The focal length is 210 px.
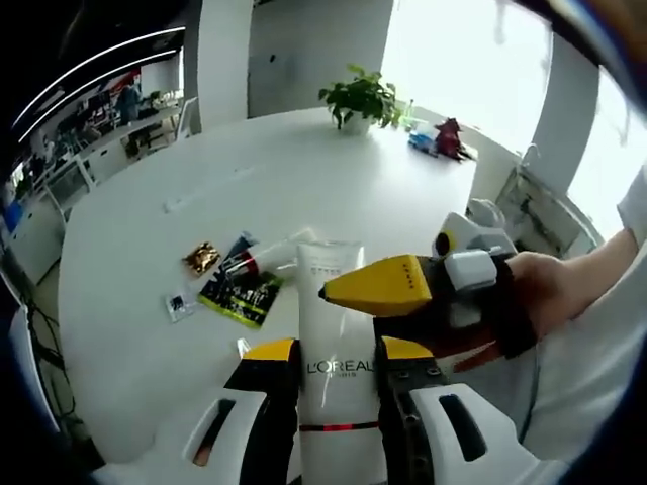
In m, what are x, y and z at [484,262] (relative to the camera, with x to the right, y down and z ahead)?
(0.077, 0.010, 0.085)

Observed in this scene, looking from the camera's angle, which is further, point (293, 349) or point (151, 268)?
point (151, 268)

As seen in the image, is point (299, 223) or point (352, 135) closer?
point (299, 223)

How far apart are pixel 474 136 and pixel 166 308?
8.473 ft

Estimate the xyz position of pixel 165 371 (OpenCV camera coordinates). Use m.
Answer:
(-0.236, 0.187, 0.199)

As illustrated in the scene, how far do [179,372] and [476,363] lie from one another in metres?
0.36

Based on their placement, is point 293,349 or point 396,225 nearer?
point 293,349

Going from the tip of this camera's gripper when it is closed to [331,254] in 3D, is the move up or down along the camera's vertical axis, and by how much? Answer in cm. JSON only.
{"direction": "up", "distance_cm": 4.4}

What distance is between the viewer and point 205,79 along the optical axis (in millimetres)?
1713

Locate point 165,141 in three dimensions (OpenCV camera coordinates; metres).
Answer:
(-2.384, -1.471, 2.197)

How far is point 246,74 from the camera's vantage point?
209.7cm

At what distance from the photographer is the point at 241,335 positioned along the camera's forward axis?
0.27m

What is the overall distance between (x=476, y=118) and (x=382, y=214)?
7.146ft

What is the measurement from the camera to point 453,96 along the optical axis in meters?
1.58

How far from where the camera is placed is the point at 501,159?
156.4cm

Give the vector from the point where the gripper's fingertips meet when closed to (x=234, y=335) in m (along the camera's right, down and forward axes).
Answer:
(-0.132, 0.083, 0.141)

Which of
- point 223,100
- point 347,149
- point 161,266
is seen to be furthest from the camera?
point 223,100

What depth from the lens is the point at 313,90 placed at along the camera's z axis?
242.3 cm

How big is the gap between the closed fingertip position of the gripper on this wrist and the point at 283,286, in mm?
223

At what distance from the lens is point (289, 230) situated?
42.6 centimetres

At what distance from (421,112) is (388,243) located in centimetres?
223.8

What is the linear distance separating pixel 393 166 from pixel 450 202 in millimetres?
248

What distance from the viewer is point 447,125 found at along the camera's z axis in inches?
37.01

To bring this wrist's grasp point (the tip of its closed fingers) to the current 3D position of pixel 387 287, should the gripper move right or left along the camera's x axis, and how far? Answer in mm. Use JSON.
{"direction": "right", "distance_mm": 25}

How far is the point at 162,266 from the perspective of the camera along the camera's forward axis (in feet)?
1.06

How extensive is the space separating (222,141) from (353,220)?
0.71 m

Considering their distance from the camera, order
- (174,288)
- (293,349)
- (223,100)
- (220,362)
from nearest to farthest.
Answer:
(293,349) < (220,362) < (174,288) < (223,100)
